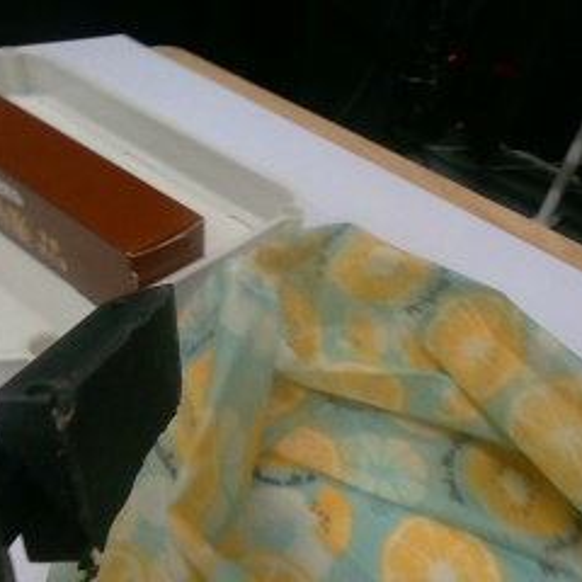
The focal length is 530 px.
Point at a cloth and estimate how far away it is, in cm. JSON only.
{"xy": [396, 442], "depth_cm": 25.2}
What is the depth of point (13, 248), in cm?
31.1
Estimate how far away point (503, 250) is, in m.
0.42
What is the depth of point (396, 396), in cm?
25.5
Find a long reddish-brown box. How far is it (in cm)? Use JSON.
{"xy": [112, 234], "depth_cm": 25.0}
